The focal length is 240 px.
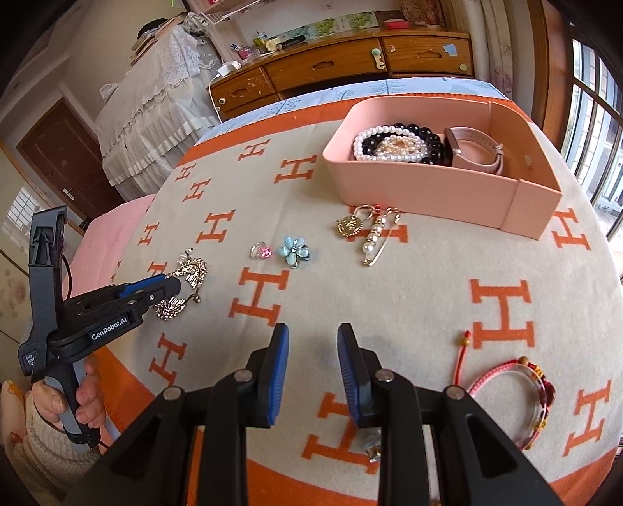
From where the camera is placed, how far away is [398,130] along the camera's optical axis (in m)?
0.206

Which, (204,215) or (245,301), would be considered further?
(204,215)

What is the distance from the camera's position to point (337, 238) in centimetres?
18.2

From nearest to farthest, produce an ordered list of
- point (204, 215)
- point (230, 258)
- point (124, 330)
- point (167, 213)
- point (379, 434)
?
point (379, 434)
point (124, 330)
point (230, 258)
point (204, 215)
point (167, 213)

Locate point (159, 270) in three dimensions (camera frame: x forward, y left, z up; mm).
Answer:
(253, 190, -3)

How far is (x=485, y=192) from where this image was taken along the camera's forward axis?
0.118 metres

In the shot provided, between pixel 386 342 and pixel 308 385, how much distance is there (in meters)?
0.054

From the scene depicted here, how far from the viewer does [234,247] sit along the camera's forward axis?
21.9 centimetres

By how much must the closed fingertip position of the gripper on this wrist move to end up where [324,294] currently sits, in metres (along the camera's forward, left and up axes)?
(0.033, -0.007, 0.019)

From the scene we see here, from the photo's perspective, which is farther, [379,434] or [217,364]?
[217,364]

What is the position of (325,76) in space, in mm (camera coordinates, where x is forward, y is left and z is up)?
(736, -52, 782)

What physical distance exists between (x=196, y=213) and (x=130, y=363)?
0.683ft

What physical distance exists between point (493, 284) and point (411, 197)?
84mm

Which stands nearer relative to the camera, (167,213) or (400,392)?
(400,392)

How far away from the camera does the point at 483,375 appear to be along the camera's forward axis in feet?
0.324

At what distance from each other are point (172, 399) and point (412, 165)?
0.556ft

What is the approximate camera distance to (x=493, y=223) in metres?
0.135

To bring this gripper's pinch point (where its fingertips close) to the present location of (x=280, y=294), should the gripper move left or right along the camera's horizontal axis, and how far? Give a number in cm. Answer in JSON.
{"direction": "left", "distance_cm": 2.5}

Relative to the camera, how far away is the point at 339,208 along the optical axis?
0.197m

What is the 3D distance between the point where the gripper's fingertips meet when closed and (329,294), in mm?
38

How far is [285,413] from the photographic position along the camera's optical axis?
12.9 centimetres

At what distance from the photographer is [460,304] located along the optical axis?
0.409 ft

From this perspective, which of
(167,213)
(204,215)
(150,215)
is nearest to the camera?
(204,215)

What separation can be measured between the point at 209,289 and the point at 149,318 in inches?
3.82

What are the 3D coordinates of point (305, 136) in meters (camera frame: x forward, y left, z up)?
(0.287, 0.010, 0.178)

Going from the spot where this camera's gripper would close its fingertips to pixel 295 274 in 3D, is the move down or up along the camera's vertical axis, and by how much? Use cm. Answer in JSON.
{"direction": "up", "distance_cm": 3.1}

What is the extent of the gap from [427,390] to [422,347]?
5.3cm
